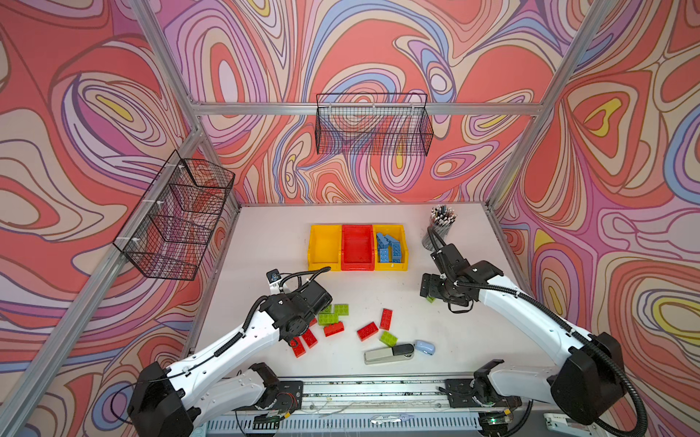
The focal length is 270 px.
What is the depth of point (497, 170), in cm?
116.6
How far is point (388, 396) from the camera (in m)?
0.759
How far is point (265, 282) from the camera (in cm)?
68.8
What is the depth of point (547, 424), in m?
0.700
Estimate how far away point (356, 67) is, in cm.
86.2
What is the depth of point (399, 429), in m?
0.698
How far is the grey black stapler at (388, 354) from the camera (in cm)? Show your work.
Edge pixels: (363, 359), (414, 349)
True size: about 15.3 cm
Size in the image = sqrt((414 - 363)^2 + (359 - 349)^2) = 52 px
Depth = focal length * true size / size in the image = 270 * 15.3 / 52 = 79.4 cm
